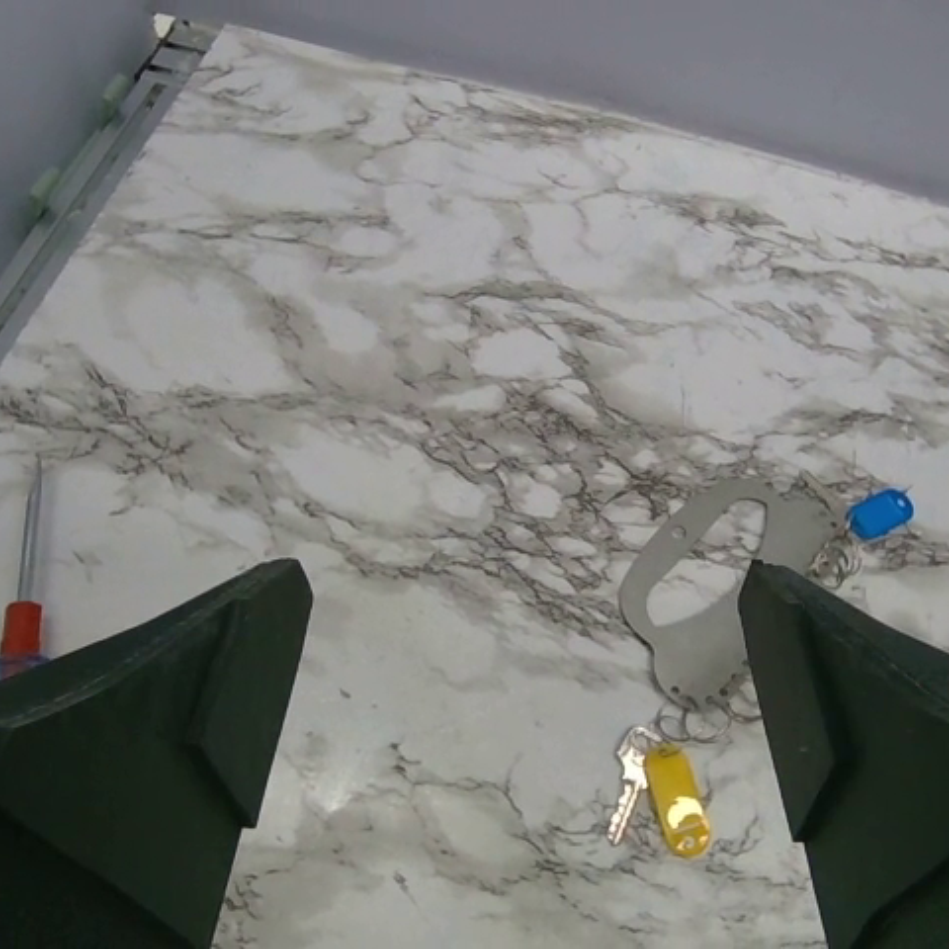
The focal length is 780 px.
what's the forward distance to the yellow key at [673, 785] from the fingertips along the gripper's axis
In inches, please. Roughly 1.6 in.
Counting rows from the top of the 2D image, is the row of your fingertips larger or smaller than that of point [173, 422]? The row number is larger for the fingertips.
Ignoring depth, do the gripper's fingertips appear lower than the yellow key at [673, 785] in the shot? No.
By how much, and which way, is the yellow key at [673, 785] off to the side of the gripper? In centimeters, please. Estimate: 5.9 cm to the right.
